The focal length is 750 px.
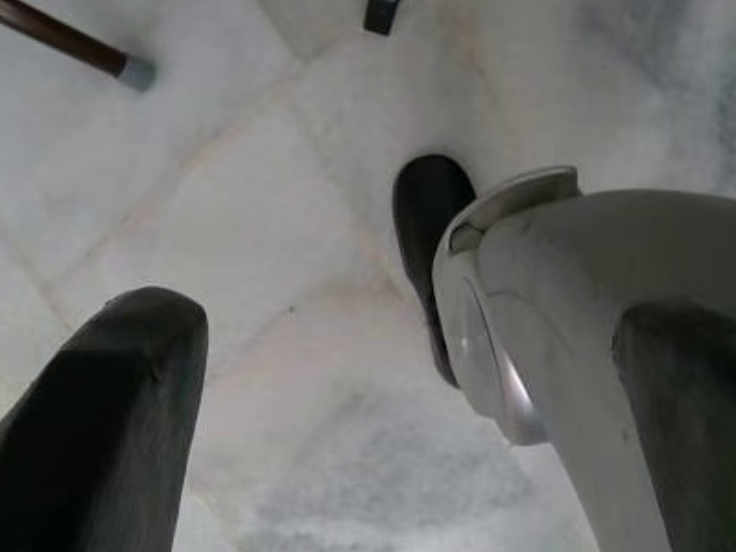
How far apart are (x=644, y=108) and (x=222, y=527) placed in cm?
50.8

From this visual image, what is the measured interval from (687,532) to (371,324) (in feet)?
1.781

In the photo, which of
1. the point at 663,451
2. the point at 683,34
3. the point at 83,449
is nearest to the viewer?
the point at 83,449

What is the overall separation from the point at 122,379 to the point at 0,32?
0.629 meters

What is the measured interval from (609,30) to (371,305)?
295 millimetres

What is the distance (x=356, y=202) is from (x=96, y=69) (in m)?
0.227

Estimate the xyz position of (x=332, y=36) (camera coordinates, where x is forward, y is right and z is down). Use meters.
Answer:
(0.597, -0.029, -0.194)

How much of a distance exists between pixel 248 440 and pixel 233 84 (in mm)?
302

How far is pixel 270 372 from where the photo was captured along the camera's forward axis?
2.084 ft

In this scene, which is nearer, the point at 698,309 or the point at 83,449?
the point at 83,449

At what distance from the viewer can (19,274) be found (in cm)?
62.7

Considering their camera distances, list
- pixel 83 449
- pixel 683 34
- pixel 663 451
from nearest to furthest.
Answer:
pixel 83 449 < pixel 663 451 < pixel 683 34

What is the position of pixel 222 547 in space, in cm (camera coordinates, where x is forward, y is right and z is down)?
(65.7, -13.0, 24.1)

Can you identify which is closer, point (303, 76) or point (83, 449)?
point (83, 449)

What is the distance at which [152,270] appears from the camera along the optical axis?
0.625 m

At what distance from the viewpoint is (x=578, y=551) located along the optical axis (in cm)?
64.9

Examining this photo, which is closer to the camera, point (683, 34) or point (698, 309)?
point (698, 309)

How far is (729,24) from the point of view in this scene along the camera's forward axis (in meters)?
0.593

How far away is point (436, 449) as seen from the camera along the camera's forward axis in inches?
25.21

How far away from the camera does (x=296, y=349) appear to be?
632 mm

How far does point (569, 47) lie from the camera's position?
59.8cm

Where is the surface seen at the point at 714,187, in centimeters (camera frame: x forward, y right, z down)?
(61.0, 28.6, -7.3)

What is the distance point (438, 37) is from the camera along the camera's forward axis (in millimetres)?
596
